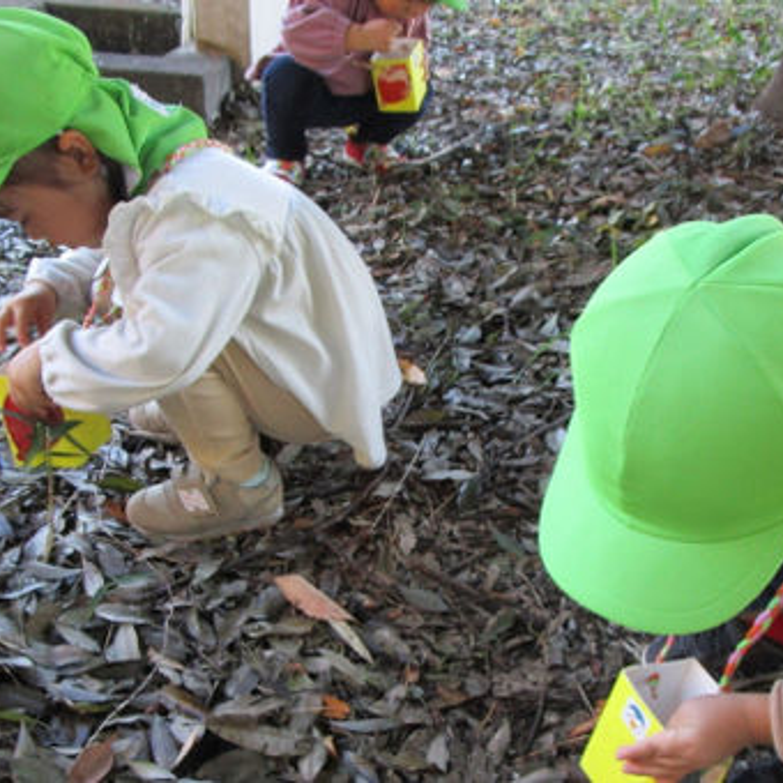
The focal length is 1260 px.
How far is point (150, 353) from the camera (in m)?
1.063
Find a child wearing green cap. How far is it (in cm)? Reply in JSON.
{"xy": [146, 263], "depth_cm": 108.1}
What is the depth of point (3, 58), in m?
1.023
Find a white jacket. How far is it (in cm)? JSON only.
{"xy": [226, 295], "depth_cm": 108.5}
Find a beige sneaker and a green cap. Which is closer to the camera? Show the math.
Beige sneaker: pixel (206, 507), depth ≈ 122.6 cm
Green cap: pixel (705, 422), depth ≈ 74.6 cm
Depths: 74.6 < 122.6
Answer: green cap
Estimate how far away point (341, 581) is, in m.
1.222
